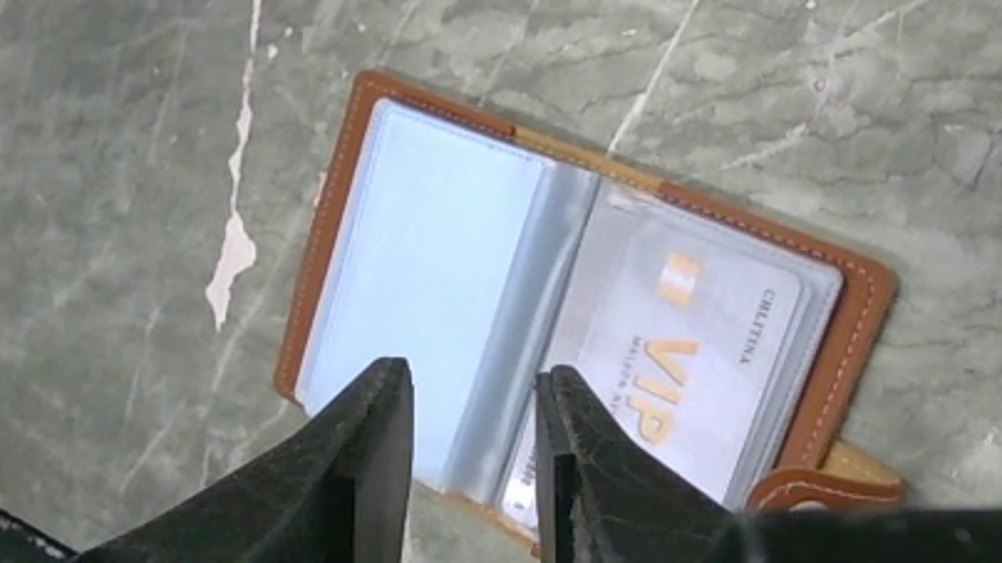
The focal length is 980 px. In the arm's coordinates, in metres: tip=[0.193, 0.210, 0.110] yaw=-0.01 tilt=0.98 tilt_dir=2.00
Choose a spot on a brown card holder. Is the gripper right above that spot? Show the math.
Brown card holder: at (819, 467)
Spot straight below the gripper: (705, 327)
Offset right in the image ≈ 0.025 m
Offset up in the image ≈ -0.031 m
Image right, in the arm's axes = (cos(yaw), sin(yaw)) = (cos(-0.01), sin(-0.01)) = (1.000, -0.010)
Image up, in the arm's axes = (-sin(yaw), cos(yaw)) = (0.010, 1.000)
Move = offset right × image right + offset up × image up = 0.025 × (1.000, -0.010) + (-0.031) × (0.010, 1.000) = (0.025, -0.031) m
Goal = tip + move = (0.193, 0.210) + (0.025, -0.031) = (0.218, 0.179) m
Length of the move = √(0.025² + (-0.031)²) = 0.040 m
Lined up (within 0.02 m)? 0.040 ≥ 0.02, so no
